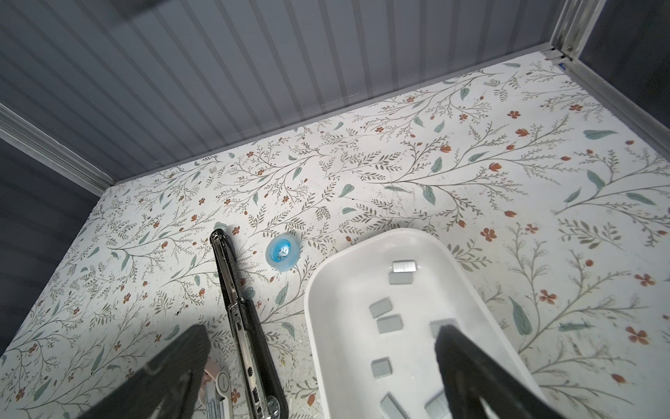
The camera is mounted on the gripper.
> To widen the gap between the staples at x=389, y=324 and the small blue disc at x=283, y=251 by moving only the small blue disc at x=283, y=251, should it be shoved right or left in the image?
left
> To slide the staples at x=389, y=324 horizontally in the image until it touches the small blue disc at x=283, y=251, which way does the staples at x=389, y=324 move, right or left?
left
